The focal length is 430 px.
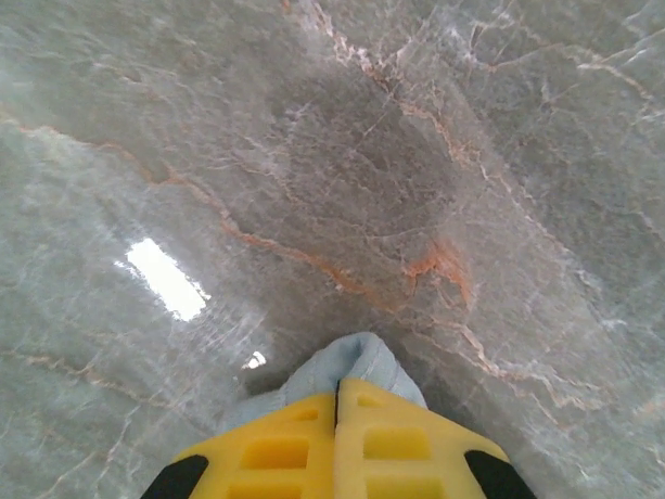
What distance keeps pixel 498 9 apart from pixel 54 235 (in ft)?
0.369

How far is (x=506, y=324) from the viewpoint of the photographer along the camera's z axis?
107 mm

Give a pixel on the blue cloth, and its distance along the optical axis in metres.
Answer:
(356, 359), 0.103 metres

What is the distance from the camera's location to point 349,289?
10.4 cm

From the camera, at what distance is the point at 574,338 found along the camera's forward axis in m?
0.108

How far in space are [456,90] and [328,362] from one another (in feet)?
0.224

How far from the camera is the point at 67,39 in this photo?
3.55 inches

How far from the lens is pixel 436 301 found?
0.106 m

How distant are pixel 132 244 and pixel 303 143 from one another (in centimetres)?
4.8

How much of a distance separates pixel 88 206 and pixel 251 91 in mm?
47

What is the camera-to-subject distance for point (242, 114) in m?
0.094

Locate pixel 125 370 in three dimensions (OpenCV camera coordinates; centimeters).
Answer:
(-5.4, 3.2, 11.1)

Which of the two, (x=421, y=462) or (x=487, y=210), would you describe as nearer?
(x=421, y=462)

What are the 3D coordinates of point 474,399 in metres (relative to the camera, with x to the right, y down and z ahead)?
(0.038, 0.040, 0.113)

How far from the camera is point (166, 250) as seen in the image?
10.2 cm

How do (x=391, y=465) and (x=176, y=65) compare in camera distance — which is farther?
(x=176, y=65)

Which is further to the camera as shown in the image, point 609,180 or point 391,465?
point 609,180

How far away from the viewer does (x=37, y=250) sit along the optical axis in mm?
102
